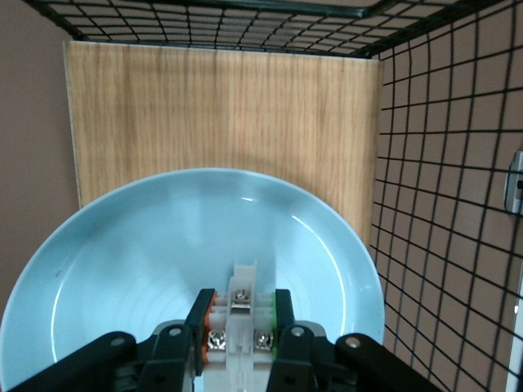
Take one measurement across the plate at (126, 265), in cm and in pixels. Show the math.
True span ≈ 15.6 cm
Opposite edges: (13, 290), (363, 245)
Span in the image = √((363 - 13)² + (290 - 245)²) = 353 px
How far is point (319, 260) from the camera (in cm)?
16.6
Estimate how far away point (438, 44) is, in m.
0.336
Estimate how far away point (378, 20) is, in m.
0.141
